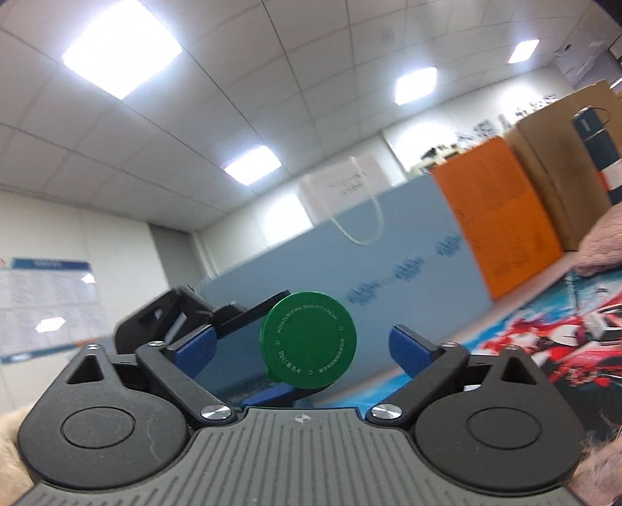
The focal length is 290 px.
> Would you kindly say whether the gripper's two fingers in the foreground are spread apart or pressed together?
Spread apart
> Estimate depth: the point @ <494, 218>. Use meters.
0.462 m
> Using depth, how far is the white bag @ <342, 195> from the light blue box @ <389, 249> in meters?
0.129 m
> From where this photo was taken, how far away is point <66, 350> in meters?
1.631 m
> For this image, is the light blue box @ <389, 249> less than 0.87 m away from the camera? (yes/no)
yes
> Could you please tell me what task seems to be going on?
The gripper seems to be picking up or handling an item among the things on a table.
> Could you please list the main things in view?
There is a gripper, a round green lid-like object, a long light blue box, an orange box, a brown carton, a white bag with a handle, and a colourful printed surface.
